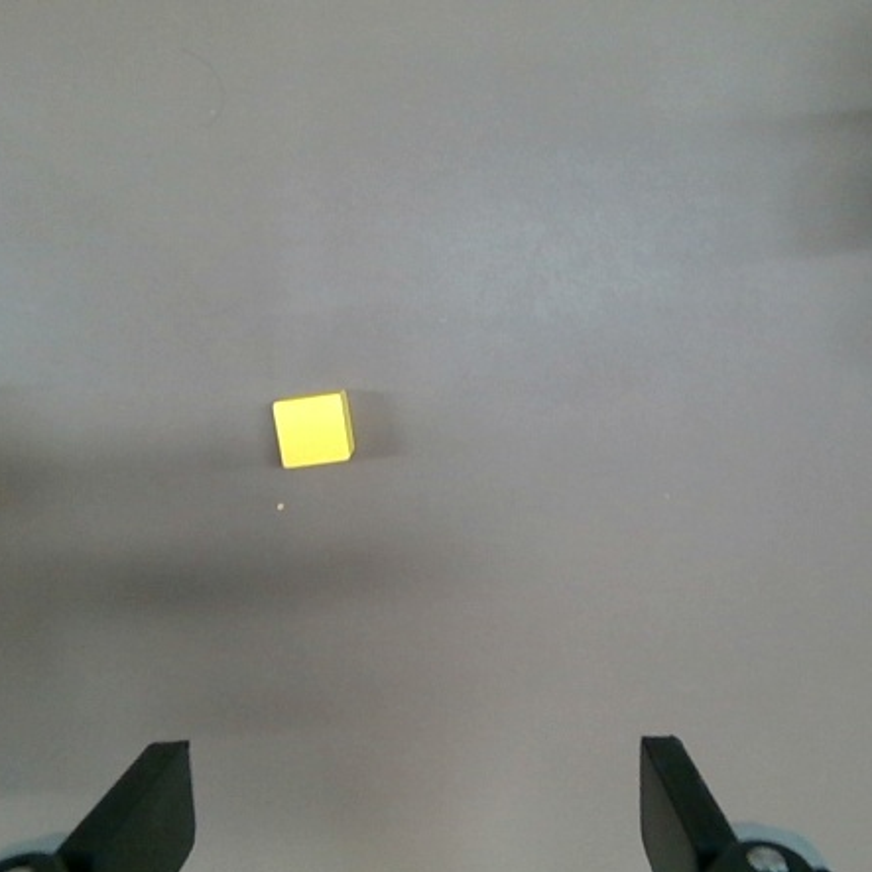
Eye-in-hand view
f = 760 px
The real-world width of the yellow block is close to 53 mm.
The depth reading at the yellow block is 550 mm.
